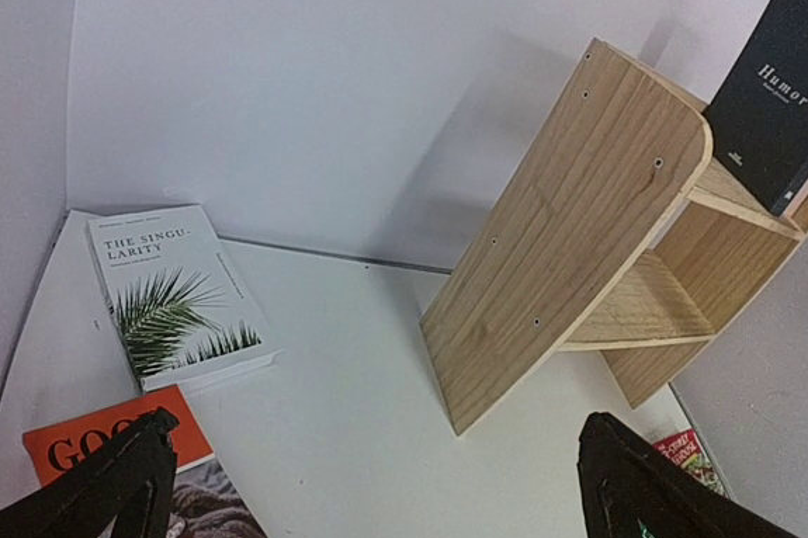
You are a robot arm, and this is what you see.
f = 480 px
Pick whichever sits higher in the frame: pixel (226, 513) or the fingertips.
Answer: The fingertips are higher in the frame.
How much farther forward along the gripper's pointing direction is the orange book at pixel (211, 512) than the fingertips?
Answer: 13.9cm more.
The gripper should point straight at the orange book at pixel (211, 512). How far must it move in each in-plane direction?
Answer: Shift 15.5cm to the left and 32.2cm down.
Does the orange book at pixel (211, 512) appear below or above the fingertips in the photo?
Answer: The orange book at pixel (211, 512) appears below the fingertips in the photo.
